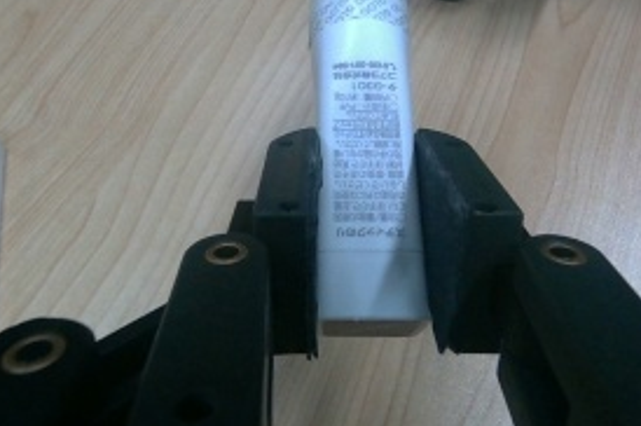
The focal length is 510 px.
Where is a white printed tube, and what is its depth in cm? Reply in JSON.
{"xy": [370, 268], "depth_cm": 9.0}
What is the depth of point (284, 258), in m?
0.078
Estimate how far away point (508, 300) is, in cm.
7.7
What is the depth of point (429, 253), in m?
0.090
